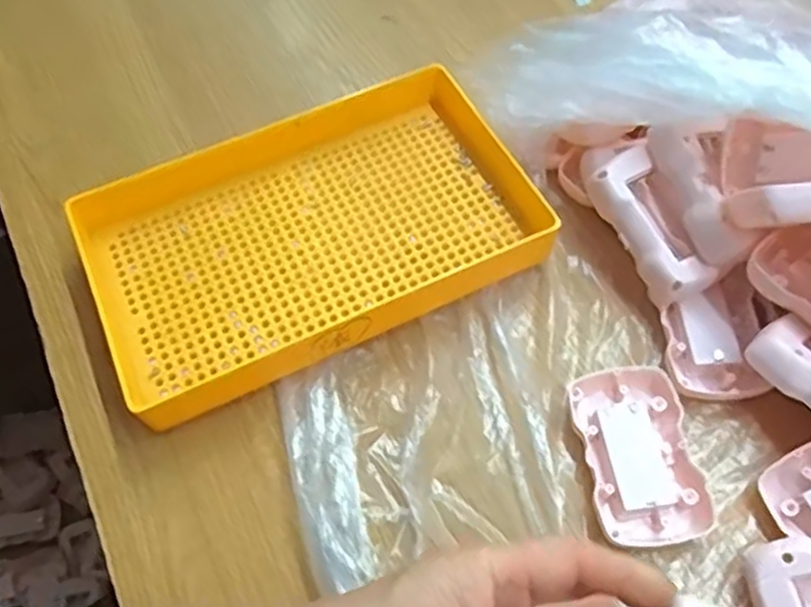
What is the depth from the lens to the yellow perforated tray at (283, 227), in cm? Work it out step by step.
Opposite edges: (99, 320), (518, 164)
Physical size parallel to the image plane ≈ 25.6 cm
Apparent size = sqrt((518 - 99)^2 + (320 - 164)^2) = 447 px
Focal length ≈ 740 px
Depth = focal length * physical size / apparent size = 740 * 25.6 / 447 = 42.4 cm
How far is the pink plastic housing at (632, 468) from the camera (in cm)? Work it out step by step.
Opposite edges: (614, 368), (665, 546)
Physical size parallel to the image plane ≈ 9.2 cm
Apparent size = sqrt((665 - 614)^2 + (546 - 368)^2) = 185 px
Depth = focal length * physical size / apparent size = 740 * 9.2 / 185 = 36.8 cm
